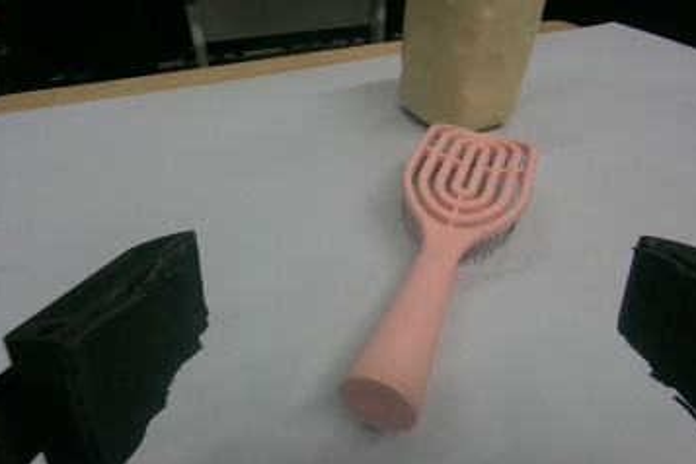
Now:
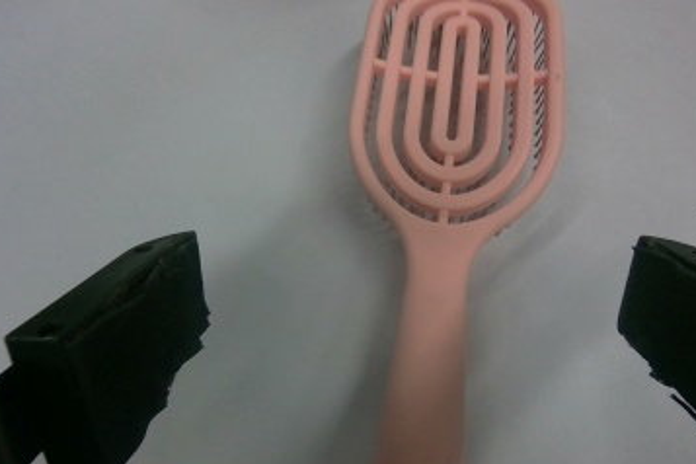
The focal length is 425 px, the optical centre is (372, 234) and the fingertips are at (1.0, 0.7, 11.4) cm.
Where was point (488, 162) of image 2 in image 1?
[483, 202]
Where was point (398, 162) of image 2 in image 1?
[430, 192]
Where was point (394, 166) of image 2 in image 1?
[427, 193]
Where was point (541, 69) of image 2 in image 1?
[521, 168]
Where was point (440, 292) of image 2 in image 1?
[441, 255]
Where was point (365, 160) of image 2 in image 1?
[410, 188]
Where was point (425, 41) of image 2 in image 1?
[457, 148]
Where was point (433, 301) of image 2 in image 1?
[436, 258]
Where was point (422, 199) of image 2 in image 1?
[440, 212]
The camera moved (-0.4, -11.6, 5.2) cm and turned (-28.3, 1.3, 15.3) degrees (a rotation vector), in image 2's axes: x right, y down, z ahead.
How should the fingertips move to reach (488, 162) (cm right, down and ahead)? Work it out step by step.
Match in image 1: (483, 202)
Lens distortion: small
With the camera's turn undone = (483, 202) rotated by (28.3, -1.3, -15.3) degrees = (447, -70)
Parallax in y = -70 - 162 = -232 px
Pixels from centre = -70 - 234 = -304 px
Depth = (focal length * move down - pixels from centre * move ahead) / parallax = (425 * (-11.6) - (-304) * 5.2) / (-232) = (-4930 - (-1580.8)) / (-232) = -3349.2 / (-232) = 14.4 cm
Right of the camera = (x - centre x) * depth / focal length = (488 - 372) * 14.4 / 425 = 3.9 cm
Down from the camera = (y - centre y) * depth / focal length = (162 - 234) * 14.4 / 425 = -2.4 cm
Offset = (right, down, depth) - fingertips = (3.9, -2.4, 14.4) - (1.0, 0.7, 11.4) = (2.9, -3.1, 3.0) cm
Would the fingertips close on that exact spot? no
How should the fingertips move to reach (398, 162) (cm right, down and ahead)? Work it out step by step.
Match in image 1: (430, 192)
Lens distortion: small
With the camera's turn undone = (430, 192) rotated by (28.3, -1.3, -15.3) degrees = (383, -66)
Parallax in y = -66 - 162 = -228 px
Pixels from centre = -66 - 234 = -300 px
Depth = (focal length * move down - pixels from centre * move ahead) / parallax = (425 * (-11.6) - (-300) * 5.2) / (-228) = (-4930 - (-1560)) / (-228) = -3370 / (-228) = 14.8 cm
Right of the camera = (x - centre x) * depth / focal length = (398 - 372) * 14.8 / 425 = 0.9 cm
Down from the camera = (y - centre y) * depth / focal length = (162 - 234) * 14.8 / 425 = -2.5 cm
Offset = (right, down, depth) - fingertips = (0.9, -2.5, 14.8) - (1.0, 0.7, 11.4) = (-0.1, -3.2, 3.4) cm
Would the fingertips close on that exact spot? no
